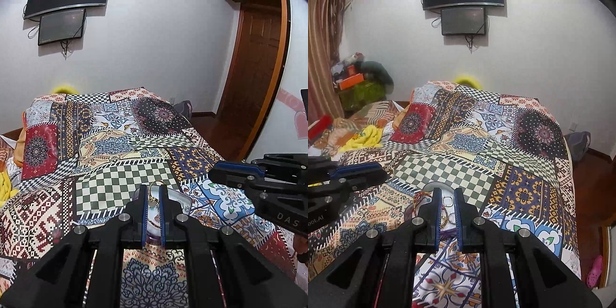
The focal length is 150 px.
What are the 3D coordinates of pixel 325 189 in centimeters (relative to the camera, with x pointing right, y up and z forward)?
(-10.5, -2.8, 7.4)

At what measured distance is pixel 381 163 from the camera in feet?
1.051

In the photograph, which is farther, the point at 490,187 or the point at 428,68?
the point at 428,68

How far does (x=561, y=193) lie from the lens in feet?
1.112

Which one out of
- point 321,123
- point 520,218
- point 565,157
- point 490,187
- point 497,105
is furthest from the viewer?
point 321,123

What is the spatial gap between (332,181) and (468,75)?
143.7 cm

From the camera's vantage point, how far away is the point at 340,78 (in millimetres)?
1080

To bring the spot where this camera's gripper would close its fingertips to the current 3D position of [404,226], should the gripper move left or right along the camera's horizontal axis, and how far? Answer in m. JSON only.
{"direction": "left", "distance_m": 0.017}

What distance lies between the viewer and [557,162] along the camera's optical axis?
1.533 ft

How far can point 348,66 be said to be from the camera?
37.88 inches

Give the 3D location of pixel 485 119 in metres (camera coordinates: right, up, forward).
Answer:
(0.098, 0.142, 0.588)

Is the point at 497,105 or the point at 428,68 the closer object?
the point at 497,105

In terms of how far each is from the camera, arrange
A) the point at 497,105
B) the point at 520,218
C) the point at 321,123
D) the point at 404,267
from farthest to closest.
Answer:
the point at 321,123, the point at 497,105, the point at 520,218, the point at 404,267

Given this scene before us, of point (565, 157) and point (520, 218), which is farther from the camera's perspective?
point (565, 157)

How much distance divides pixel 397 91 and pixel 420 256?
1.835 meters

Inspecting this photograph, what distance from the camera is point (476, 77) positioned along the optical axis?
1.271 m

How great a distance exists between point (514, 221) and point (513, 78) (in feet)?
4.288

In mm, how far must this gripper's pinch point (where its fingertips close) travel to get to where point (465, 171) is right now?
180

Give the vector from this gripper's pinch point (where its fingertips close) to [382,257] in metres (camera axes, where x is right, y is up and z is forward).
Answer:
(-0.026, -0.015, -0.074)

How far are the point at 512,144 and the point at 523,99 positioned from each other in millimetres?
321

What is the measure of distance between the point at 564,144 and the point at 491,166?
16.85 inches

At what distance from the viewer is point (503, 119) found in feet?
2.113

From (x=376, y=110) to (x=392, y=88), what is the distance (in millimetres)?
789

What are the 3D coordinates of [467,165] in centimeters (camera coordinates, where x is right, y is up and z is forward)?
(1.3, -2.5, 31.7)

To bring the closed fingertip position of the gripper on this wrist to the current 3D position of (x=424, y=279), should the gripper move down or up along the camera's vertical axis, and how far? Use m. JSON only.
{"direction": "down", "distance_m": 0.134}

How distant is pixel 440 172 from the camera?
0.305 meters

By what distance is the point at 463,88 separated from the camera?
0.761m
